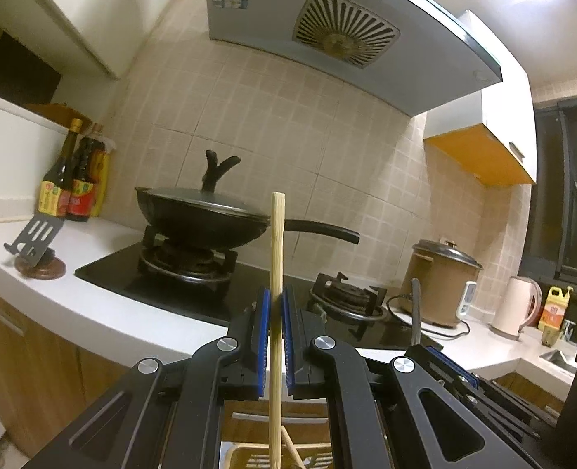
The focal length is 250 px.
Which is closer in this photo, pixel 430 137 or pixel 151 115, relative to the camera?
pixel 151 115

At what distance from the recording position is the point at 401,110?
0.916 metres

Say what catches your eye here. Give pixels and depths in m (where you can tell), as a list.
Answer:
- wooden chopstick [276, 272]: 0.133 m
- lidded wok [203, 216]: 0.428 m
- counter [104, 313]: 0.239 m
- slatted basket [253, 468]

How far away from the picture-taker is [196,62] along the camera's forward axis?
73.2 centimetres

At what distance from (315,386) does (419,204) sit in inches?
42.81

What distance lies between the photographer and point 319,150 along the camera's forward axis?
0.867 m

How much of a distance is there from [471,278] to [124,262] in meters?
0.926

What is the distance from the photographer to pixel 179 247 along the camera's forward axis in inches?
20.38

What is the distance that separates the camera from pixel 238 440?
0.905ft

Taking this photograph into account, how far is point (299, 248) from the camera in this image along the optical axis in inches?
35.00

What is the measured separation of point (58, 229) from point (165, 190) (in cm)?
31.5

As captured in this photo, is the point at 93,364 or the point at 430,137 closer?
the point at 93,364

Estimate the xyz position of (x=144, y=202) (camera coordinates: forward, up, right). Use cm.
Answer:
(43.4, 6.1, -27.8)

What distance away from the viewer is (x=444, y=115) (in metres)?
0.839

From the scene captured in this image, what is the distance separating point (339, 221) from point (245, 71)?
65.3cm

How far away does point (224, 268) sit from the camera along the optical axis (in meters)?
0.566

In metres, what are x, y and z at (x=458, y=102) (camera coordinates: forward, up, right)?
(0.754, 0.528, 0.694)

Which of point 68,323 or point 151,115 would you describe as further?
point 151,115
